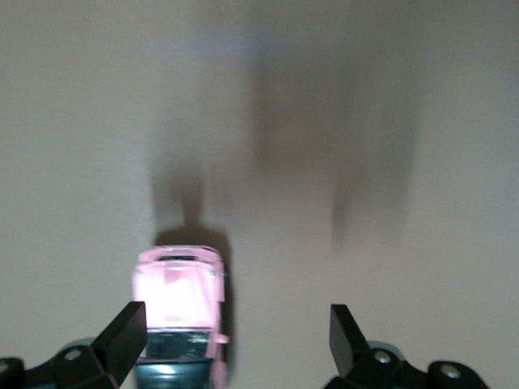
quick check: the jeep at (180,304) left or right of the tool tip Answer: left
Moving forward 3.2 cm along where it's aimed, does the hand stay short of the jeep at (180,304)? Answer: nope
